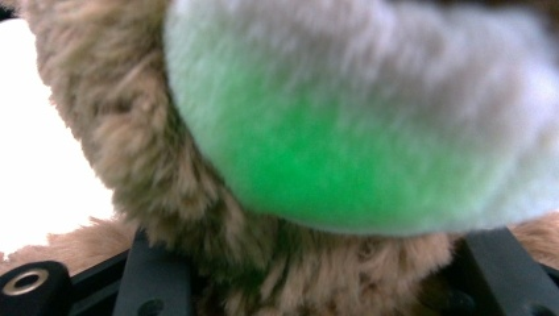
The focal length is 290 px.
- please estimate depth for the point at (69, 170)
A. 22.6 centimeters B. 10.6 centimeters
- A
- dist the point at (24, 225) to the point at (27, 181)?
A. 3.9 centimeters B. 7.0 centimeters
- A
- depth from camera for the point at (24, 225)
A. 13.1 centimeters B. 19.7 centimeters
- B
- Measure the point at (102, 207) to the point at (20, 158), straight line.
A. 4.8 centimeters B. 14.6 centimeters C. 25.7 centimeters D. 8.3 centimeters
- D
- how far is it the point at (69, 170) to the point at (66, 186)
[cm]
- 1.5 centimeters.
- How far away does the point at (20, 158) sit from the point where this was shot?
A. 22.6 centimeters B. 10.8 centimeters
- A
